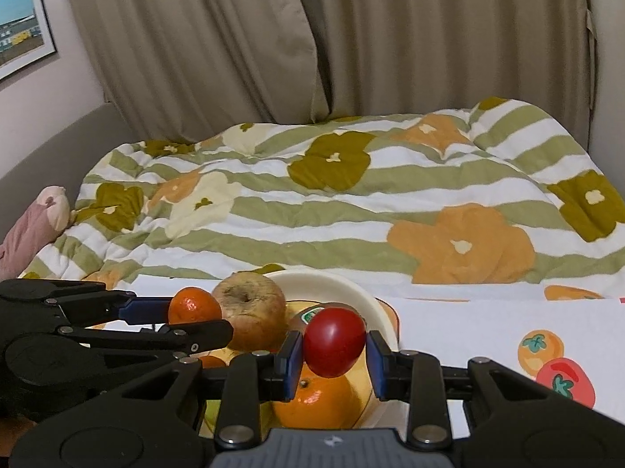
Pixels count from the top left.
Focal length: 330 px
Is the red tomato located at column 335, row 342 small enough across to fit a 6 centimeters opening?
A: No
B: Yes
B
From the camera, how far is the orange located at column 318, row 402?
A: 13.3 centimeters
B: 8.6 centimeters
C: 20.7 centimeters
C
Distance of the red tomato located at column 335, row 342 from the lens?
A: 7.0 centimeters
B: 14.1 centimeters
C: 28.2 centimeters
B
